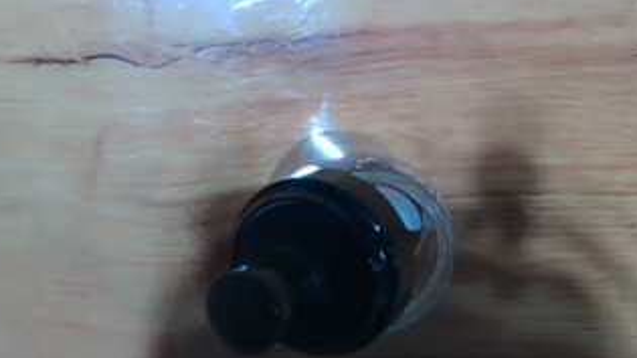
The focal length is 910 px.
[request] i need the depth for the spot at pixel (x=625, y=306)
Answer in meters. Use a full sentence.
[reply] The estimated depth of the spot at pixel (x=625, y=306) from the camera is 0.446 meters.
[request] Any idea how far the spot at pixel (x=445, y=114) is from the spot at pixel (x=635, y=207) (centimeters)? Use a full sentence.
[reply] The vector from the spot at pixel (x=445, y=114) to the spot at pixel (x=635, y=207) has a length of 9.7 centimeters.
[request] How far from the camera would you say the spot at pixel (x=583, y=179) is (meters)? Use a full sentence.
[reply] In camera coordinates, the spot at pixel (x=583, y=179) has a depth of 0.434 meters.
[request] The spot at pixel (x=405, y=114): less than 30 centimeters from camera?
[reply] no
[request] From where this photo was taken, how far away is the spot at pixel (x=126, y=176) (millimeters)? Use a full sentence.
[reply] In this image, the depth of the spot at pixel (x=126, y=176) is roughly 414 millimeters.
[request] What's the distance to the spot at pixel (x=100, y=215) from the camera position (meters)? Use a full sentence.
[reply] The spot at pixel (x=100, y=215) sits 0.415 meters from the camera.
